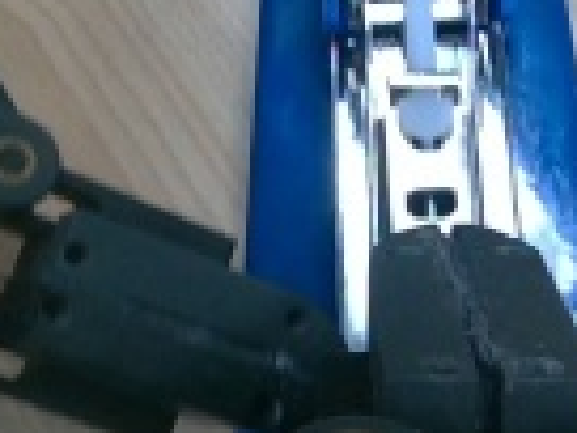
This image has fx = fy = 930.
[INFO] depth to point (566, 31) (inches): 6
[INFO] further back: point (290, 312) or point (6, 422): point (6, 422)
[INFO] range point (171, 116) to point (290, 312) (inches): 3
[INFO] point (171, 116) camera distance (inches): 6
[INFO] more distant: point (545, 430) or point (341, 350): point (341, 350)
